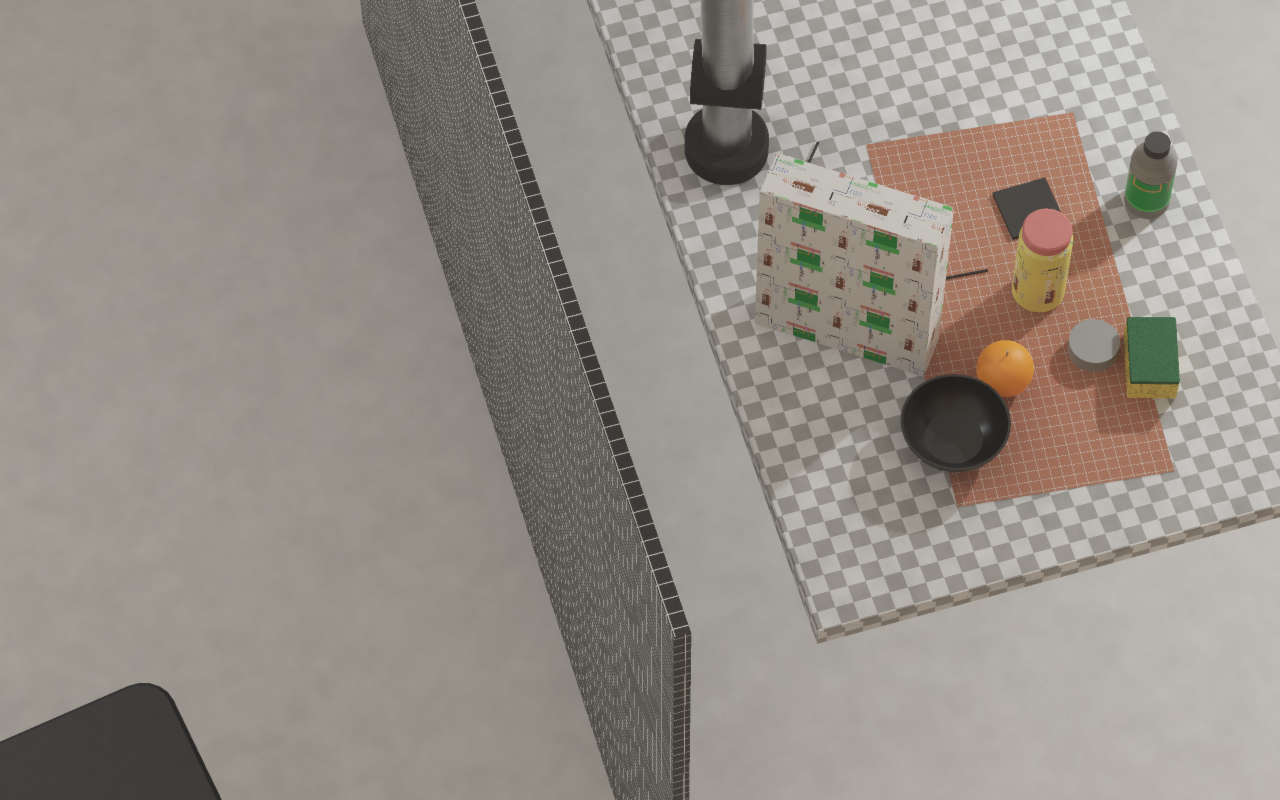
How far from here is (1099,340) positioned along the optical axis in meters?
4.71

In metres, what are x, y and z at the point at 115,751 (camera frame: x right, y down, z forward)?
(-0.628, 0.421, 4.926)

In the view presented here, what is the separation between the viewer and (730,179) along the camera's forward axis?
189.94 inches

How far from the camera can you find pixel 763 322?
4736 mm

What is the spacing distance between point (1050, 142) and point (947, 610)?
88.8cm

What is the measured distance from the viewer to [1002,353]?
465.4cm

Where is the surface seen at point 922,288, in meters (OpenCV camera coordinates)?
(0.312, -0.123, 4.547)

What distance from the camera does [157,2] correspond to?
6028 mm

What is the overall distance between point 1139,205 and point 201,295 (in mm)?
1553

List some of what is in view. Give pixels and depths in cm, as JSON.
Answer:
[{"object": "tile", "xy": [1023, 203], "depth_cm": 481.8}, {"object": "cylinder", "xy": [1093, 345], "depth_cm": 470.4}]

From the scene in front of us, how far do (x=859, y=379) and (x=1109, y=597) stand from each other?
95.6 centimetres

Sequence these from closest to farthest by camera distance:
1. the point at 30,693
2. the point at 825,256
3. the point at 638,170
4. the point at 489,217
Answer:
1. the point at 825,256
2. the point at 489,217
3. the point at 30,693
4. the point at 638,170

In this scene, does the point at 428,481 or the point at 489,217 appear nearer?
the point at 489,217

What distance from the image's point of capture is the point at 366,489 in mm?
5624

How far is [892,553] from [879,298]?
285 mm

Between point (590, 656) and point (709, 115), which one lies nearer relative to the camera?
point (709, 115)

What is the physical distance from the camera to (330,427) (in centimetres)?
567.3

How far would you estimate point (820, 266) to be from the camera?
458.6 cm
